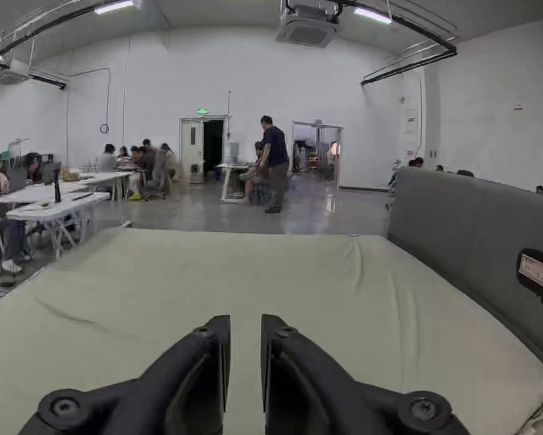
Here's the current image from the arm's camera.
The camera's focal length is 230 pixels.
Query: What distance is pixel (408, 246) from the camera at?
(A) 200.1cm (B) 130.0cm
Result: B
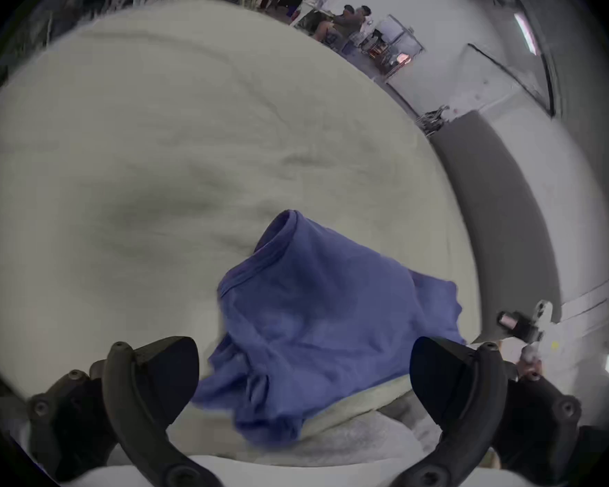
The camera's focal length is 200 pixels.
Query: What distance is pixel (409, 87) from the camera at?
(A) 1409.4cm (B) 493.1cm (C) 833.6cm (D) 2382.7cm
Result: B
